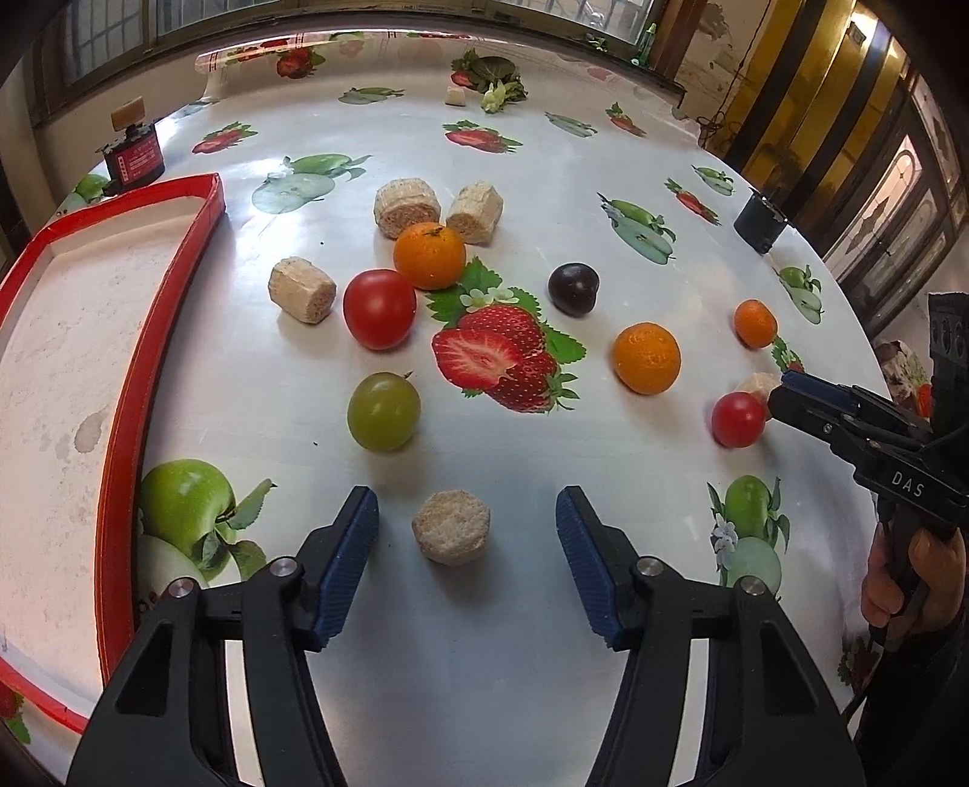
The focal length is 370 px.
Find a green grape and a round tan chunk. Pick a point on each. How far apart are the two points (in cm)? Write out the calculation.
Green grape: at (385, 402), depth: about 12.2 cm
Round tan chunk: at (452, 523), depth: about 10.9 cm
Gap in the image plane: about 4.3 cm
Depth gap = 12.2 - 10.9 = 1.3 cm
Distance = sqrt(gap in the image plane^2 + depth gap^2) = sqrt(4.3^2 + 1.3^2) = 4.5 cm
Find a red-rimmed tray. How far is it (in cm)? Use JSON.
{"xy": [193, 247], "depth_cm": 14.6}
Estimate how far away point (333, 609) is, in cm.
7.0
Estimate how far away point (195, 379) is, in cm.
13.3
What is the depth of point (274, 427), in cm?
13.1
